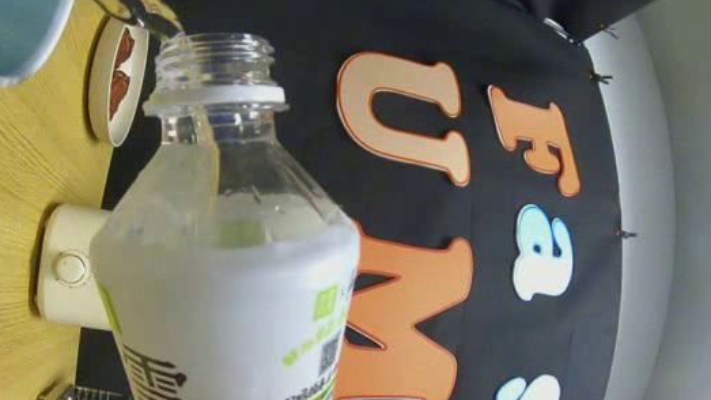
Please verify whether the lens is less than 200cm from point (371,104). (Y/N) Answer: Y
What distance separates point (157,282) from the camera? Tell me briefly. Answer: The camera is separated from point (157,282) by 7.0cm.
What's the depth to point (392,65)? Use a full sentence. Answer: From the look of it, point (392,65) is 95.0cm from the camera.
